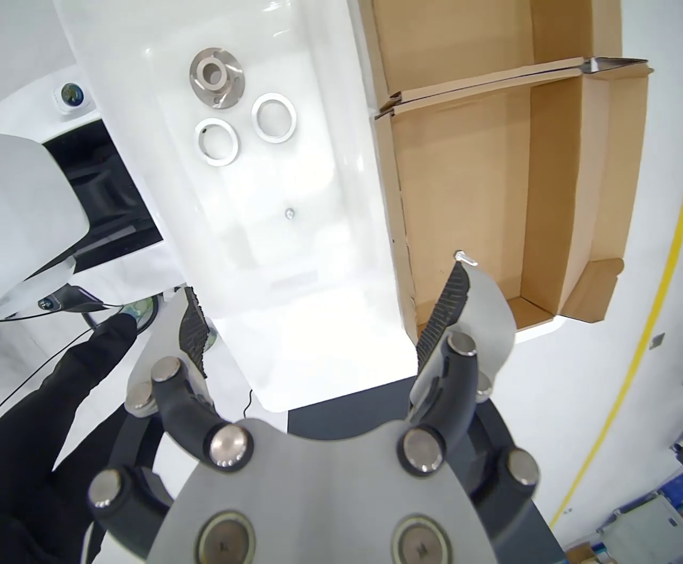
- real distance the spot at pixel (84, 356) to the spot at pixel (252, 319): 83.8 cm
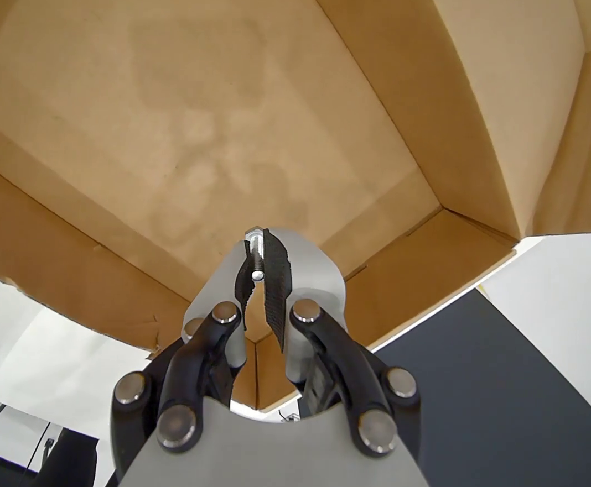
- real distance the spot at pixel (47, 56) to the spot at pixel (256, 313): 21.5 cm
